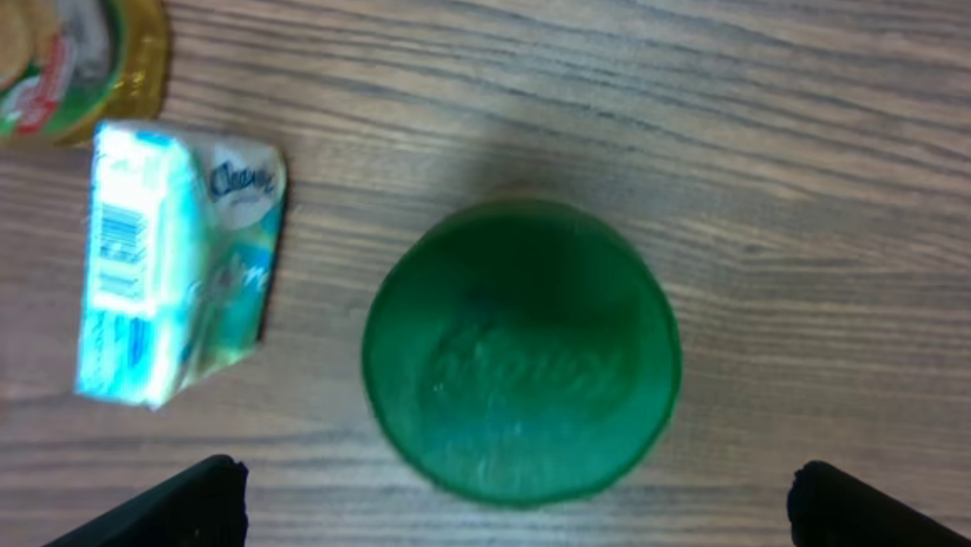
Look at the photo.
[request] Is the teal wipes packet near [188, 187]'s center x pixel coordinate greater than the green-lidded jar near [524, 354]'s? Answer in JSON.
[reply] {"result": "no"}
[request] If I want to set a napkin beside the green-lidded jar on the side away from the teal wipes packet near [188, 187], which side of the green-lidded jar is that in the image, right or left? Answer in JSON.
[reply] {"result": "right"}
